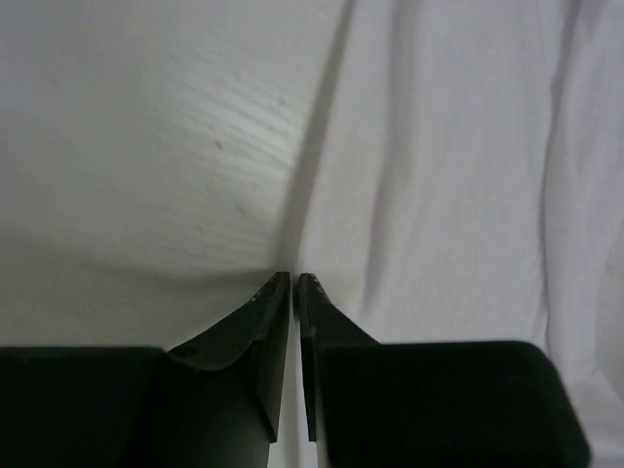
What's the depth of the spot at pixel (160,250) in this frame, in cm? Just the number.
12.9
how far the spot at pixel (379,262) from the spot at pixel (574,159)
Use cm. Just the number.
15.0
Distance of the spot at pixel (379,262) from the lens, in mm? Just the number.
171
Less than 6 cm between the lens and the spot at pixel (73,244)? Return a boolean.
False
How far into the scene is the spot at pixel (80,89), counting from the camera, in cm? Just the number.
11.0
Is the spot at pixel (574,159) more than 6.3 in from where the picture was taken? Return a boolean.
True
